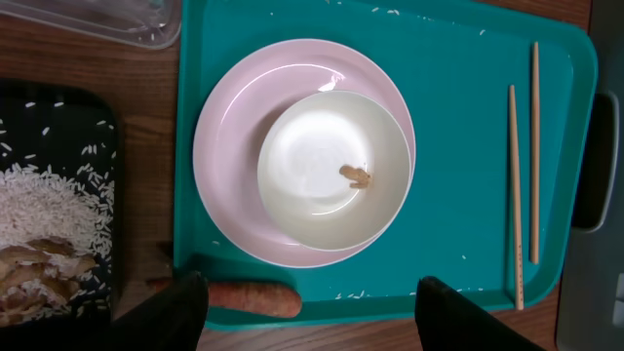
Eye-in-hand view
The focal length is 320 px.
remaining TCP advance to the white bowl near (x=336, y=131): 0.192 m.
the white bowl near (x=336, y=131) horizontal offset from tool tip: Right: 0.021 m.
